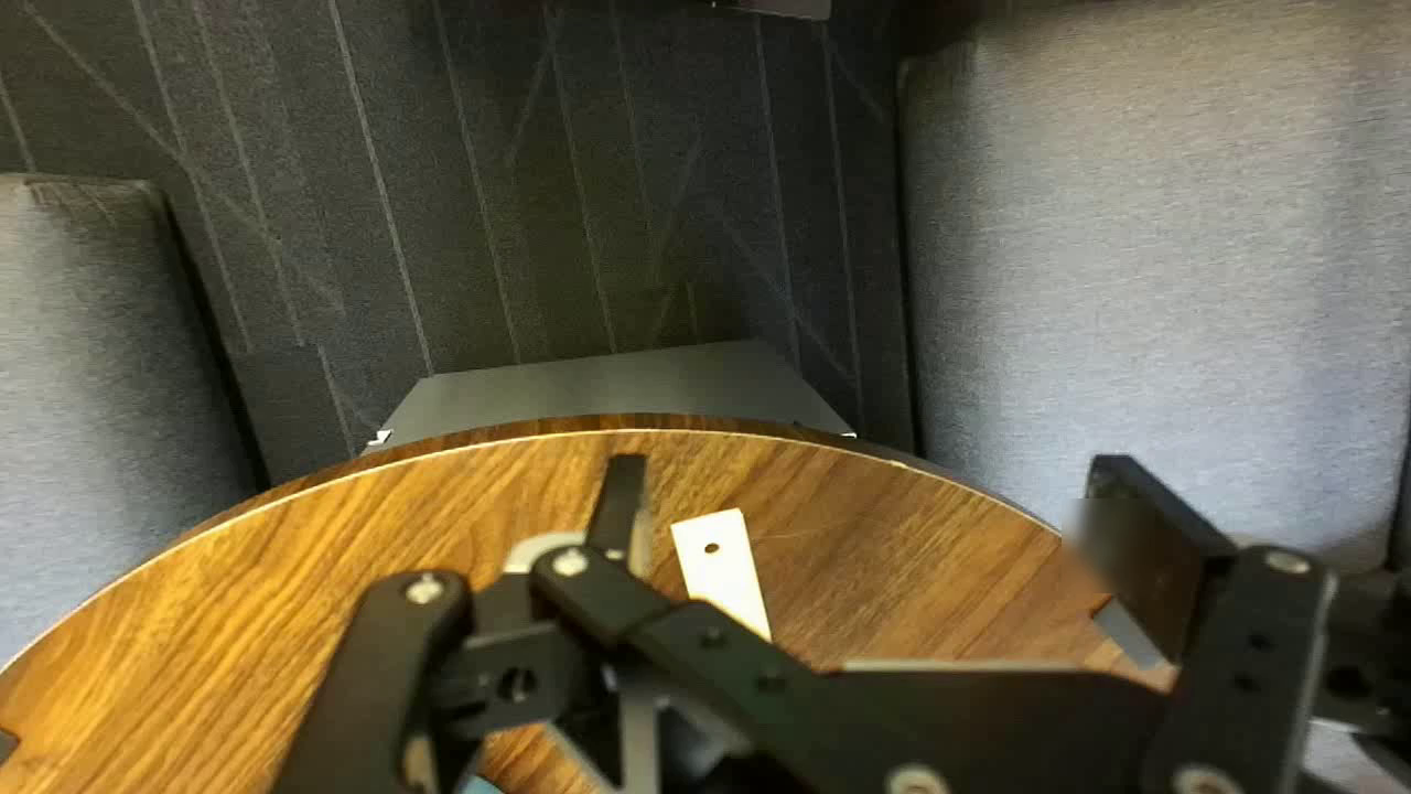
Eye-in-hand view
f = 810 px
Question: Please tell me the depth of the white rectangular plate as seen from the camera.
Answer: Roughly 0.360 meters.

